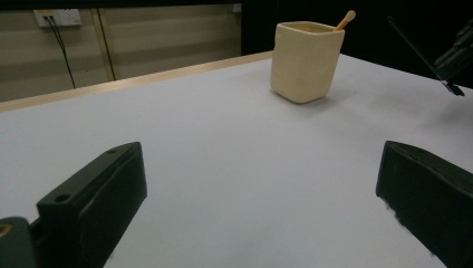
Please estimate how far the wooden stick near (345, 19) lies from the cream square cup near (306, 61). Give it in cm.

My estimate is 8.8 cm.

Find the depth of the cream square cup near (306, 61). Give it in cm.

Estimated at 34.8 cm.

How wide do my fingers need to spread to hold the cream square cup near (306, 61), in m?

About 0.101 m, judging by the image.

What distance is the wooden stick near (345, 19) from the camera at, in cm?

35.3 cm, roughly.

